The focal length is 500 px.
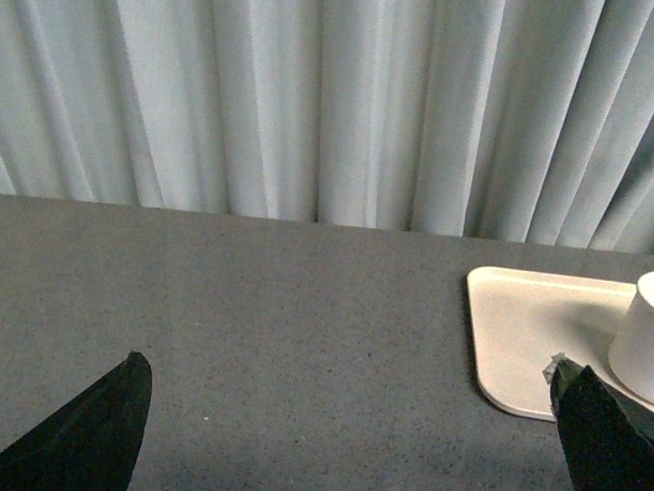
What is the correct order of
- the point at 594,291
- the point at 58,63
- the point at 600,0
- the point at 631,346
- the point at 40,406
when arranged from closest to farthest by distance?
the point at 40,406
the point at 631,346
the point at 600,0
the point at 594,291
the point at 58,63

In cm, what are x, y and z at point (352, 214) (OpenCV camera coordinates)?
(3.5, -4.2, 68.9)

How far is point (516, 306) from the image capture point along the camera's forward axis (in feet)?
1.77

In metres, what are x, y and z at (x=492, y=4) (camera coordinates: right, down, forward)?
(0.169, -0.246, 0.521)

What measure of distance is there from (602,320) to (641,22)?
29.8 centimetres

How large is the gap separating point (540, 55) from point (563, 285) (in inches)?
10.15

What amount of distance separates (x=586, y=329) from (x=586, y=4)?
1.059 ft

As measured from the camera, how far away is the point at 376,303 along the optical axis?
21.01 inches

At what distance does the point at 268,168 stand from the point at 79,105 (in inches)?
10.64

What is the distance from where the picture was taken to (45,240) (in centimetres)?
63.1

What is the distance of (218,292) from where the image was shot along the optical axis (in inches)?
21.26

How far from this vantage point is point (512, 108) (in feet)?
2.02

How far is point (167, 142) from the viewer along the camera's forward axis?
2.171 feet

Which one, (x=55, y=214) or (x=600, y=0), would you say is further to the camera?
(x=55, y=214)

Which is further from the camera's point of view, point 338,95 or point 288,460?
point 338,95

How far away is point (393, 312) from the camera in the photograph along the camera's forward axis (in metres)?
0.52

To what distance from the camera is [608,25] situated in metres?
0.52

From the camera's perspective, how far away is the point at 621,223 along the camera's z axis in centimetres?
64.6

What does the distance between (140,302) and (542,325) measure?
0.42 metres

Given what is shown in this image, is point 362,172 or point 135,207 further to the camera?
point 135,207

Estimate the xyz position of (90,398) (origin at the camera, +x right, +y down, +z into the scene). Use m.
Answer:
(-0.040, 0.026, 0.080)

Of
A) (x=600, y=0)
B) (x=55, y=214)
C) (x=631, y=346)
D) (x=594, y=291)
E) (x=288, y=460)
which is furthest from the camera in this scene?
(x=55, y=214)

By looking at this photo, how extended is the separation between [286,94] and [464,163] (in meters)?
0.24
